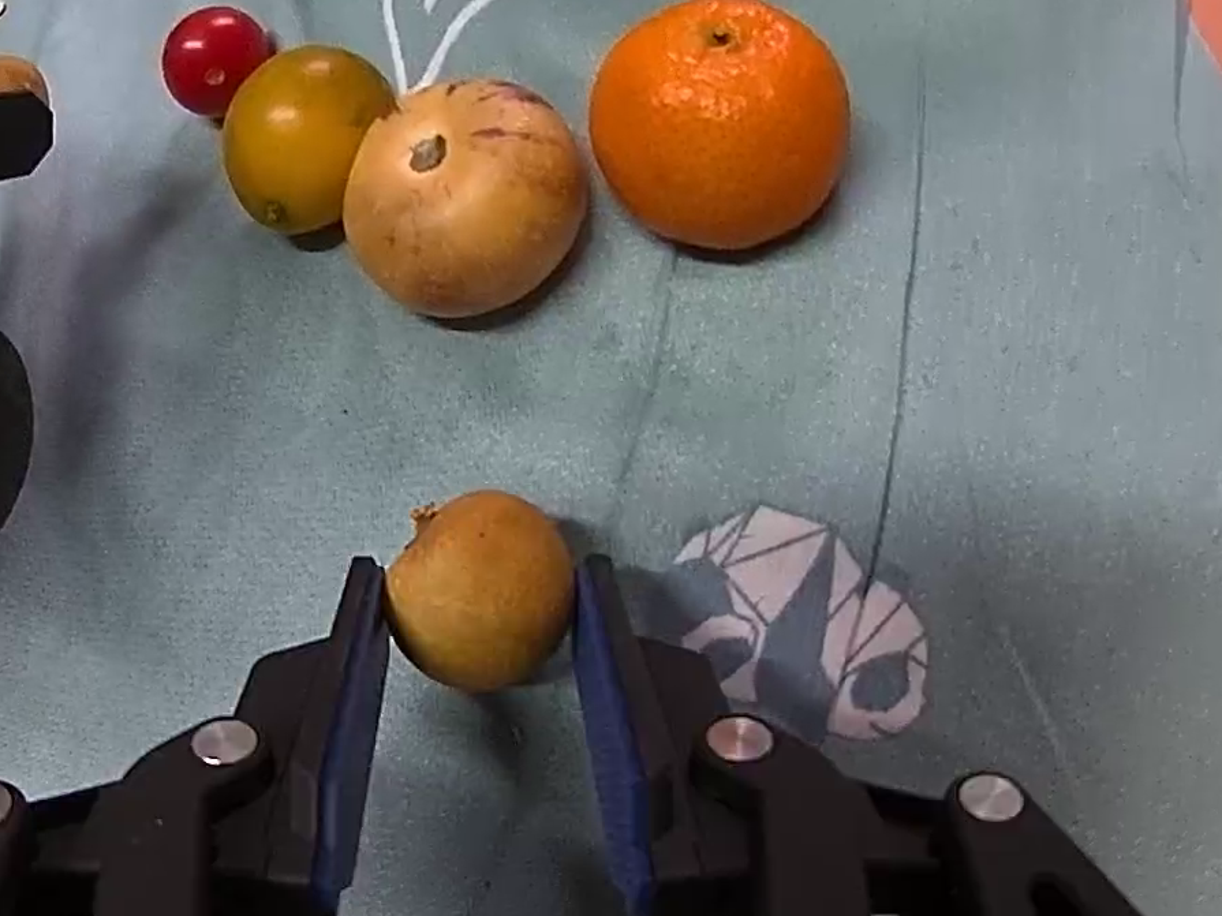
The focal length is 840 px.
Question: If this photo were rotated 90 degrees counterclockwise, would the orange at x=718, y=109 end up above or below the yellow-green fruit at x=484, y=572?
Answer: above

Question: Would pushing the yellow-green fruit at x=484, y=572 toward the orange at x=718, y=109 send it rightward in this image?
Answer: yes

Question: Reading the picture as a north-up map, is the yellow-green fruit at x=484, y=572 further south than the orange at x=718, y=109?
Answer: yes

Question: With y pointing up, when moving the mouse from the orange at x=718, y=109 to the yellow-green fruit at x=484, y=572, is the vertical offset positive or negative?
Answer: negative

